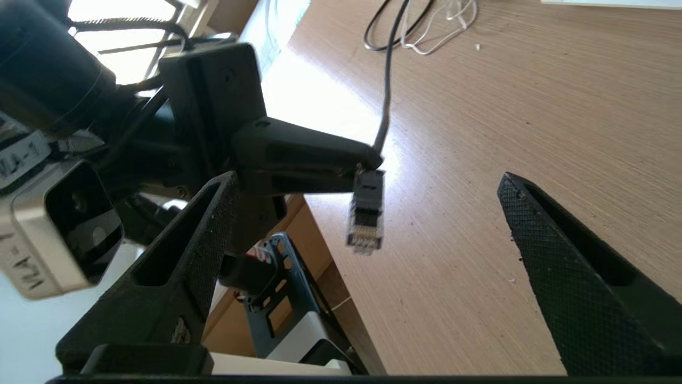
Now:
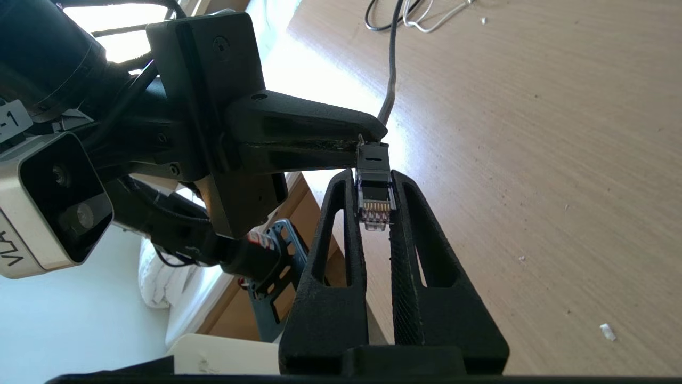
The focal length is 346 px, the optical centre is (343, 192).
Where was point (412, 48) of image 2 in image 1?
[409, 69]
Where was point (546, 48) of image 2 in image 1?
[537, 77]
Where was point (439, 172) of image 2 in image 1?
[433, 192]
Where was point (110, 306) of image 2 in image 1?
hidden
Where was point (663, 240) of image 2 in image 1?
[644, 268]
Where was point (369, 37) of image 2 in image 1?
[368, 56]
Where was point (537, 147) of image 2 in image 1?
[528, 172]
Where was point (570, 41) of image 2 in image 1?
[559, 71]
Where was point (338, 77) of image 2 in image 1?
[336, 94]
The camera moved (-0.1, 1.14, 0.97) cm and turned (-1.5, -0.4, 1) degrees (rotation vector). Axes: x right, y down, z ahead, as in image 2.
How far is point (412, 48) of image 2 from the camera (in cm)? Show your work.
Same point in image 1: (409, 69)
Lens distortion: small
Without the rotation = (409, 69) rotated by (1.5, 0.4, -1) degrees = (410, 57)
Disparity in y = 57 - 48 = 9 px, too small to triangulate
Estimated depth ≈ 53.0 cm
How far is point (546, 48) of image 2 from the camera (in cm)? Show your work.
Same point in image 1: (537, 77)
Lens distortion: small
Without the rotation = (537, 77) rotated by (1.5, 0.4, -1) degrees = (540, 63)
Disparity in y = 63 - 48 = 15 px
Pixels from centre = 63 - 192 = -129 px
Depth = (focal length · move down - pixels from centre · move ahead) / disparity = (346 · 1.14 - (-129) · 0.97) / 15 = (394.44 - (-125.13)) / 15 = 519.57 / 15 = 34.6 cm
